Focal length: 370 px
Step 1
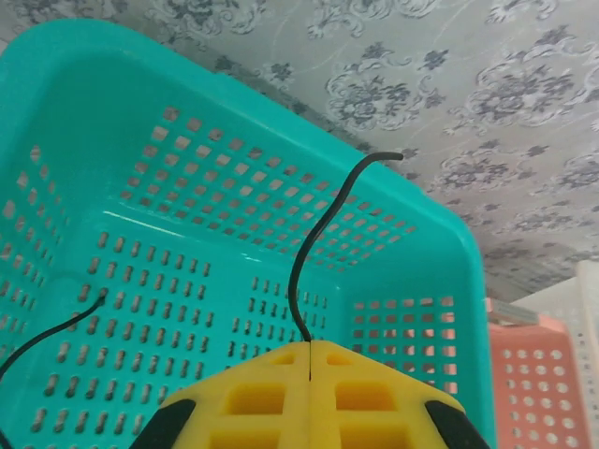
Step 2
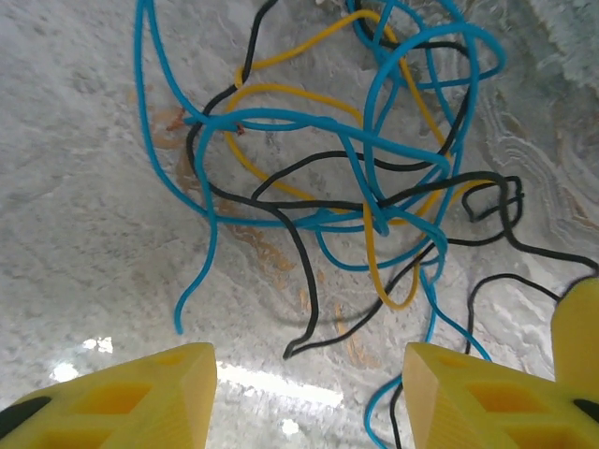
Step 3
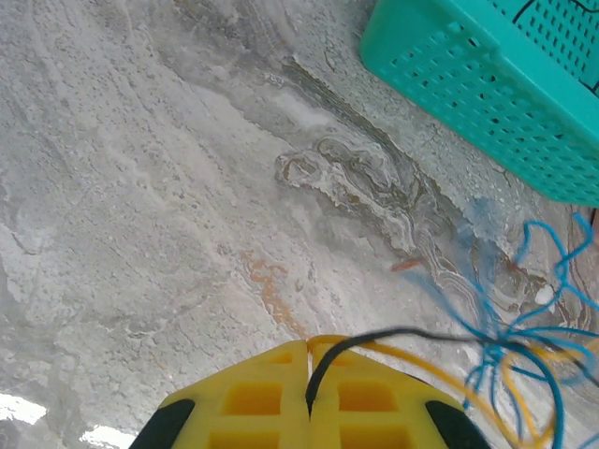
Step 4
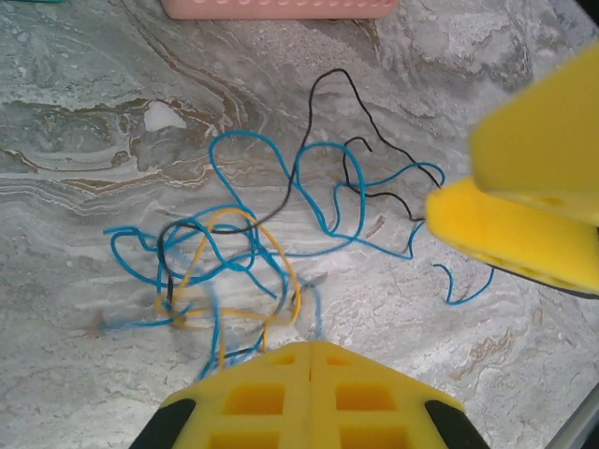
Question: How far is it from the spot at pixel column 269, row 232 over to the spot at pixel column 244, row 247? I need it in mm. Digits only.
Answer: 18

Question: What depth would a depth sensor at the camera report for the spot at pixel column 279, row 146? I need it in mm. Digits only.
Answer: 232

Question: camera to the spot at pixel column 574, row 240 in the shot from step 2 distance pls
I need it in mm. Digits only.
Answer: 163

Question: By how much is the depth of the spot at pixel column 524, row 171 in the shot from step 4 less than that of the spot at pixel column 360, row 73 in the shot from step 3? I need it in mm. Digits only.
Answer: 166

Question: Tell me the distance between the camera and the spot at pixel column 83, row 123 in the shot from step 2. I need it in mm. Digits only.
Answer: 99

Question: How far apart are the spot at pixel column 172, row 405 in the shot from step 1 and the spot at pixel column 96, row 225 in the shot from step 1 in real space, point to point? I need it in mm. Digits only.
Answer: 171

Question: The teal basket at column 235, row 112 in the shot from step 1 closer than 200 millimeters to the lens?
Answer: Yes.

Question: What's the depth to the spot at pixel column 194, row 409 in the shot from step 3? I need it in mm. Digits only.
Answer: 61

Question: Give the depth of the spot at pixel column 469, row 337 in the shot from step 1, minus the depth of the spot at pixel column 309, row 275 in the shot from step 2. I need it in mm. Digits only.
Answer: 100

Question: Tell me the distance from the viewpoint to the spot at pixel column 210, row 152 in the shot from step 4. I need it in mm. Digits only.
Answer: 209

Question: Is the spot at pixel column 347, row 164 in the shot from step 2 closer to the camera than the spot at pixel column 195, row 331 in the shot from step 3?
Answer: Yes.

